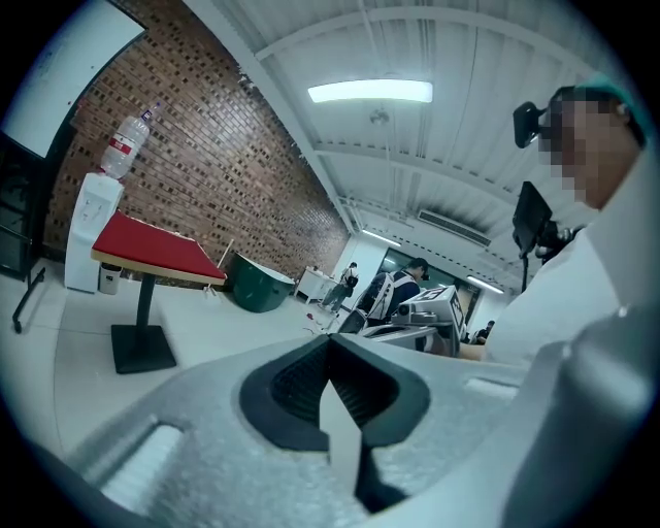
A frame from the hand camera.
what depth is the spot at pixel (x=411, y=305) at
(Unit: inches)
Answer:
About 8.8in from the camera.
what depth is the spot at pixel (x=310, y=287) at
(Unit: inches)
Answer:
About 152.2in from the camera.
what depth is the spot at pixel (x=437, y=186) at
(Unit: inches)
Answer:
About 80.3in from the camera.
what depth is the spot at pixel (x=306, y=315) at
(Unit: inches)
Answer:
About 118.1in from the camera.
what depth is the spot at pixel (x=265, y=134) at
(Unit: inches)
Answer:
About 62.6in from the camera.
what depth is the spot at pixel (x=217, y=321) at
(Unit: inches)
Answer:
About 55.3in from the camera.
